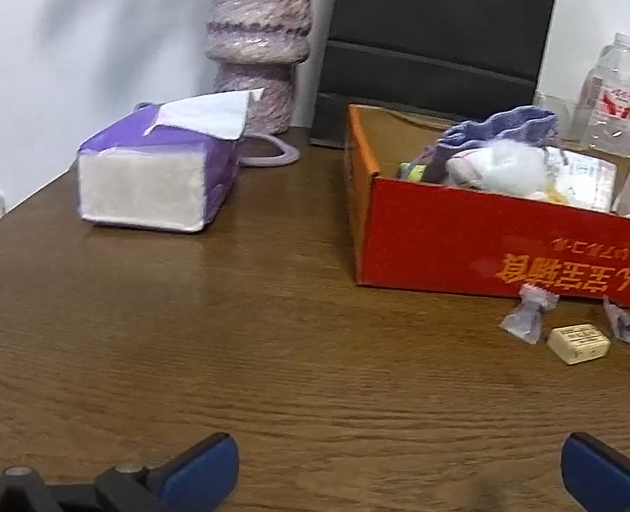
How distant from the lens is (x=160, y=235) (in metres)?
0.35

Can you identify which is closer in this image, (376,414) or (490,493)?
(490,493)

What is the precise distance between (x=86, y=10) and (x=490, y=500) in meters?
0.81

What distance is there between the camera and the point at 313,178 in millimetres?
487

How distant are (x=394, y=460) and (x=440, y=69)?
0.48 meters

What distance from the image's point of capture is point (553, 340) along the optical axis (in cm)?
26.3

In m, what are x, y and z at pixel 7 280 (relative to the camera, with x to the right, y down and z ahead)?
(-0.202, 0.010, 0.287)

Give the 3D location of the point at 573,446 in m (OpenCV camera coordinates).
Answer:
(0.068, 0.050, 0.116)

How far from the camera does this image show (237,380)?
0.741 feet

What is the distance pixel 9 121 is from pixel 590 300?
2.924 feet

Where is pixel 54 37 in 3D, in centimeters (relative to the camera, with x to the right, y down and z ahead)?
(-43.0, -35.4, 68.6)

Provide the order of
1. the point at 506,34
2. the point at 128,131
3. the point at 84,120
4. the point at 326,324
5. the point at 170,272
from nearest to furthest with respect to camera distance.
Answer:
1. the point at 326,324
2. the point at 170,272
3. the point at 128,131
4. the point at 506,34
5. the point at 84,120

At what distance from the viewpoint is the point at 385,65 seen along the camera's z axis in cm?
55.9

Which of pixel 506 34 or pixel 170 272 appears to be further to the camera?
pixel 506 34

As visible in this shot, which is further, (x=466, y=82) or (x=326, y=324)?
(x=466, y=82)

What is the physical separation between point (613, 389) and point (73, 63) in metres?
0.82

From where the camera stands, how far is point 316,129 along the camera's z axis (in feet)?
1.94

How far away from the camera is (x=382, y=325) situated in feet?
0.90

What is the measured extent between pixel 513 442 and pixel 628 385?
0.316 ft

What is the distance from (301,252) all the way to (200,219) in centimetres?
7.6

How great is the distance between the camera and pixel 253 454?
18.8 cm

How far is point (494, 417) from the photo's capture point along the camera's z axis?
0.21 m

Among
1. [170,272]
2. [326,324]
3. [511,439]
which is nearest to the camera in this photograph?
[511,439]
